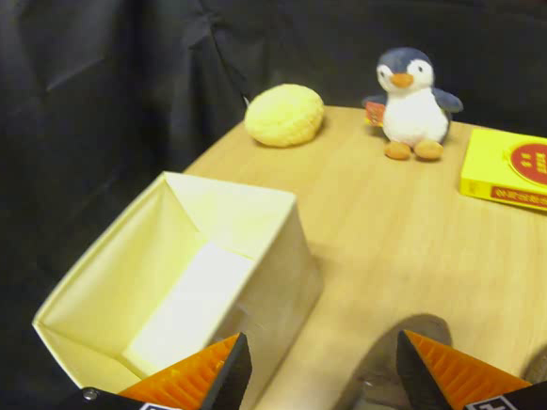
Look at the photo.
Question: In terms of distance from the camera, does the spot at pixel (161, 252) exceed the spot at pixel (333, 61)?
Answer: no

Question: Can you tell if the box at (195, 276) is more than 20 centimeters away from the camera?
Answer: yes

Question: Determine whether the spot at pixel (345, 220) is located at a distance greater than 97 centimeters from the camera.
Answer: no

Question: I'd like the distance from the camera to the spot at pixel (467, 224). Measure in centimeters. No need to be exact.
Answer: ~38 centimeters

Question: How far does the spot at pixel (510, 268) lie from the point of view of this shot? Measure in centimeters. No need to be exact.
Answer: ~31 centimeters

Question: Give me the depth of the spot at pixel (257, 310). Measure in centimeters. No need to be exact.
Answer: ~24 centimeters

